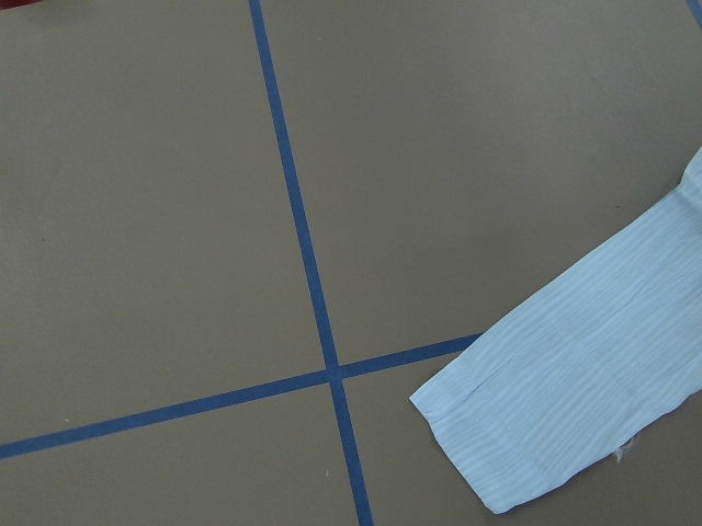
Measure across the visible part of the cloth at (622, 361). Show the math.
Real span ≈ 12.4 cm
Opposite edges: (553, 280), (665, 412)
Span in pixels = √((665 - 553)² + (412 - 280)²) = 173 px
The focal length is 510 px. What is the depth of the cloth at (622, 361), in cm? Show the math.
Depth = focal length × real span / span in pixels = 510 × 12.4 / 173 = 36.6 cm
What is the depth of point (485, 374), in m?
0.383
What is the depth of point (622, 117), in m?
0.439
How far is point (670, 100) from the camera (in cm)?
44.3
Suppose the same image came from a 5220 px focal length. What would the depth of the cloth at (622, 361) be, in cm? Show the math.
Depth = focal length × real span / span in pixels = 5220 × 12.4 / 173 = 374.2 cm
